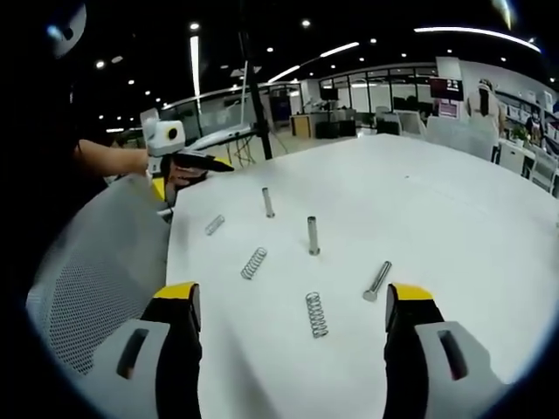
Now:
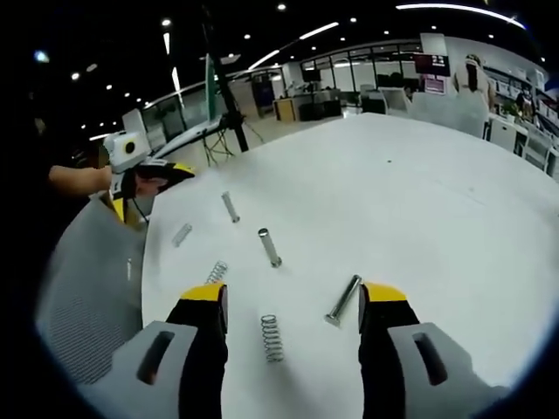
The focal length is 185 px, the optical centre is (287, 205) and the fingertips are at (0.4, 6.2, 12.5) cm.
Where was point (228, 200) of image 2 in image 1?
[267, 195]
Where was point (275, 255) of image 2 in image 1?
[316, 243]
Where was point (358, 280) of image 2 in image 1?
[389, 265]
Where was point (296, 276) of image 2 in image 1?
[333, 262]
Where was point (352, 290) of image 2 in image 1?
[384, 272]
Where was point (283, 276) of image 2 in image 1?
[321, 262]
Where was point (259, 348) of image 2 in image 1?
[306, 324]
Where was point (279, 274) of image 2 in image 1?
[317, 261]
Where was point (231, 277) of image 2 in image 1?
[271, 262]
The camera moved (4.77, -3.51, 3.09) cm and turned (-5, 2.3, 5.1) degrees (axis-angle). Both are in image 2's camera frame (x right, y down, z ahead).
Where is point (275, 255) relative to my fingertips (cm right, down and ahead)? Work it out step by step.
Match in image 1: (316, 243)
Lens distortion: small
With the camera's turn undone = (316, 243) rotated by (5, -2.3, -5.1) degrees = (311, 224)
Parallax in x = 311 - 275 = 36 px
Pixels from centre = 311 - 287 = 24 px
Depth = (focal length × move right - pixels from centre × move ahead) / parallax = (185 × 4.77 - 24 × 3.09) / 36 = (882.45 - 74.16) / 36 = 808.29 / 36 = 22.5 cm
Right of the camera ≈ -1.5 cm
Down from the camera ≈ 6.2 cm
Offset = (right, down, depth) - fingertips = (-1.5, 6.2, 22.5) - (0.4, 6.2, 12.5) = (-1.9, 0.0, 10.0) cm
Would the fingertips close on that exact spot? no
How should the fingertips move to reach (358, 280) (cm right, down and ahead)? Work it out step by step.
Match in image 1: (389, 265)
Lens distortion: large, but it has little effect on this depth
With the camera's turn undone = (389, 265) rotated by (5, -2.3, -5.1) degrees = (381, 238)
Parallax in y = 238 - 280 = -42 px
Pixels from centre = 238 - 205 = 33 px
Depth = (focal length × move down - pixels from centre × move ahead) / parallax = (185 × (-3.51) - 33 × 3.09) / (-42) = (-649.35 - 101.97) / (-42) = -751.32 / (-42) = 17.9 cm
Right of the camera ≈ 7.7 cm
Down from the camera ≈ 8.1 cm
Offset = (right, down, depth) - fingertips = (7.7, 8.1, 17.9) - (0.4, 6.2, 12.5) = (7.3, 1.9, 5.4) cm
Would the fingertips close on that exact spot? no
